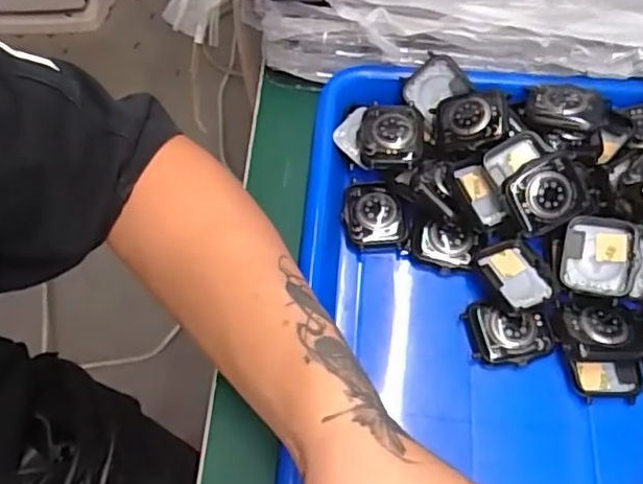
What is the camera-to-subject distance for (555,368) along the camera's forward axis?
331 millimetres

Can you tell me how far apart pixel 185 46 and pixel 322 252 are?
1149 mm

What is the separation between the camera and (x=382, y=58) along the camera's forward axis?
15.26 inches

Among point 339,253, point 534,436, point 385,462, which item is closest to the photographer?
point 385,462

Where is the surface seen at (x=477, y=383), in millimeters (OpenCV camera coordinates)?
(85, 77, 338)

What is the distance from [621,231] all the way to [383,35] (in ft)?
0.58

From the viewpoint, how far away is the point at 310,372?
243 millimetres

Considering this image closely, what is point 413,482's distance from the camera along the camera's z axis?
0.20m

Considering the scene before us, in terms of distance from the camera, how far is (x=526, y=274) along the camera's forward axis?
1.154 feet

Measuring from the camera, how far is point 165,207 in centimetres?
32.2

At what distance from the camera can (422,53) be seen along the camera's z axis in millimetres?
383

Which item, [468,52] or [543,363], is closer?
[543,363]

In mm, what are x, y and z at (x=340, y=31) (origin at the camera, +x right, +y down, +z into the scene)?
(12, -128, 380)

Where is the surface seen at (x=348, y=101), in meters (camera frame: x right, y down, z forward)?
(0.017, -0.088, 0.392)

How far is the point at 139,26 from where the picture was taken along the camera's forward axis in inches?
55.42

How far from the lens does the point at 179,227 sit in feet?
1.03

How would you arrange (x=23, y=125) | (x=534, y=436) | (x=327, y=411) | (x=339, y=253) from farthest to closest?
(x=339, y=253) → (x=534, y=436) → (x=23, y=125) → (x=327, y=411)

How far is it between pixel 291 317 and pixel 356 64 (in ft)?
0.64

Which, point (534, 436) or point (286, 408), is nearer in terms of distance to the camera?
point (286, 408)

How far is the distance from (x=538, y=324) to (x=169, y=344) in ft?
2.87

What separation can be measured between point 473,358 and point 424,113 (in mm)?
151

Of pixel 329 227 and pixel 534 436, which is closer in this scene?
pixel 534 436
